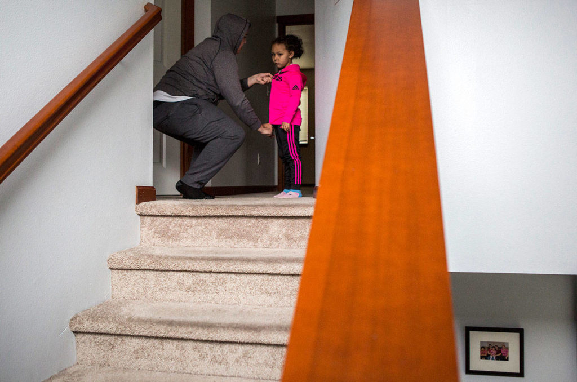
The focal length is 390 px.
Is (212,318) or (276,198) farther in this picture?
(276,198)

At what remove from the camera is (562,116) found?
3.97 feet

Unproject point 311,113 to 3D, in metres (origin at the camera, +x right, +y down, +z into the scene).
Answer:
(0.48, -1.59, 8.03)

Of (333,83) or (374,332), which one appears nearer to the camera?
(374,332)

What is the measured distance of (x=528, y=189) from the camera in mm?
1229

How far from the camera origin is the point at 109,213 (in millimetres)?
1448

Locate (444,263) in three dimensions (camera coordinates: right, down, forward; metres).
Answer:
(0.12, 0.06, 0.31)

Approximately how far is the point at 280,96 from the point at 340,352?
8.17ft

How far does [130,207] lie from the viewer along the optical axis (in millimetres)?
1596

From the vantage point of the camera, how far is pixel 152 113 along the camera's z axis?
5.95ft

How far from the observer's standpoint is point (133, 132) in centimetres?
164

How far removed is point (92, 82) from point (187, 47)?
191 centimetres

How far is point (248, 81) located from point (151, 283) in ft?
4.85

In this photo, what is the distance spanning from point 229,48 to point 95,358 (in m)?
1.69

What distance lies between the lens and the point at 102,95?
1.43 meters

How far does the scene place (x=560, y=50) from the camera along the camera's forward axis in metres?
1.22

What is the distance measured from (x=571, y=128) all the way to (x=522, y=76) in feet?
0.71

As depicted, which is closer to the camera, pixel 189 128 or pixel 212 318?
pixel 212 318

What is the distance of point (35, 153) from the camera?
1109mm

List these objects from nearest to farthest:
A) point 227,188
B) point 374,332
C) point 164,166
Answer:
point 374,332
point 164,166
point 227,188

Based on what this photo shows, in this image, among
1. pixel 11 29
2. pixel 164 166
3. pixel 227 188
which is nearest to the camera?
pixel 11 29

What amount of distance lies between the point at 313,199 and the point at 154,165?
122cm

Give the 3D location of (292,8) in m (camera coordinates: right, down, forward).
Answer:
(0.05, -2.41, 5.17)
